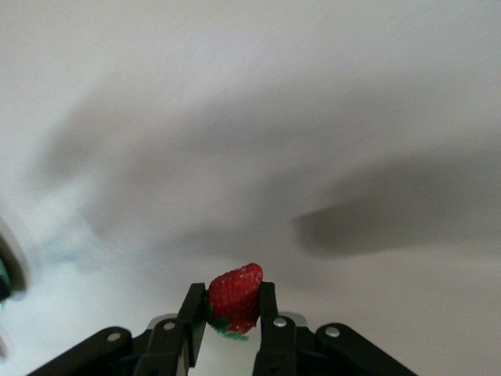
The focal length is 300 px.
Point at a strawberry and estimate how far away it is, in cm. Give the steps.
Location: (233, 291)
Edges: (230, 337), (236, 270)
Apparent size = √((236 - 230)² + (337 - 270)²) = 67 px
True size ≈ 3.2 cm
Distance = focal length × true size / apparent size = 300 × 3.2 / 67 = 14.3 cm
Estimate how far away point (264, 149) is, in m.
0.18
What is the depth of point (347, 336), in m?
0.11
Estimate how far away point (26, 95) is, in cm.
25.0
